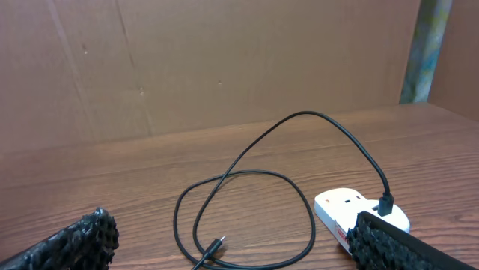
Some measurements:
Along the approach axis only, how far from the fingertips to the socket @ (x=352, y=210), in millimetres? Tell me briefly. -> Estimated 152 mm.
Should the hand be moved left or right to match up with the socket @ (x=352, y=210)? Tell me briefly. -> Easy: right.
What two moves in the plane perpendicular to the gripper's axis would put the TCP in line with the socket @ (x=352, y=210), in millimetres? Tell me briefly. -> You'd move 135 mm to the right and 130 mm down.
